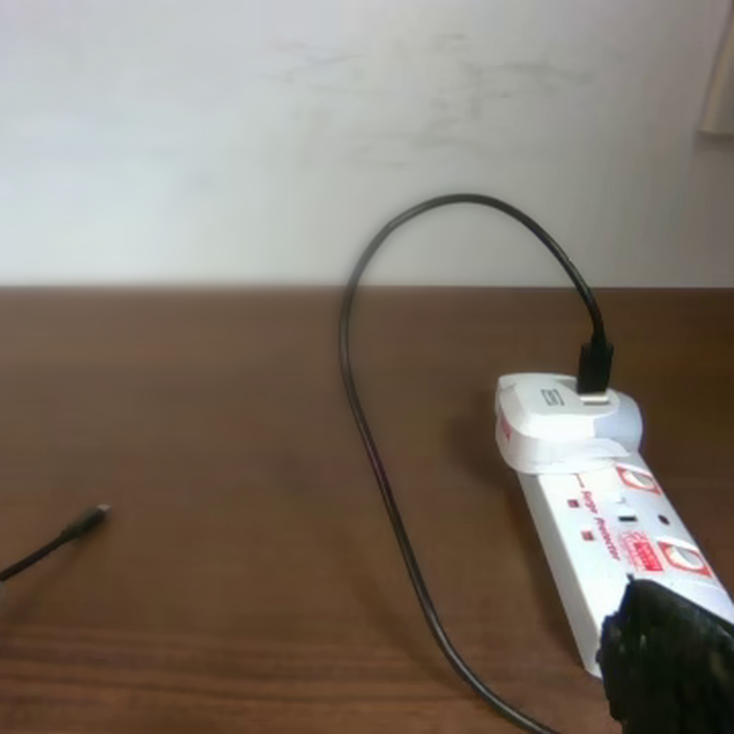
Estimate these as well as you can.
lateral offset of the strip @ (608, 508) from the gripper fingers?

About 14.7 cm right, I think.

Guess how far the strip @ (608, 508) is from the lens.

Close to 31.9 cm.

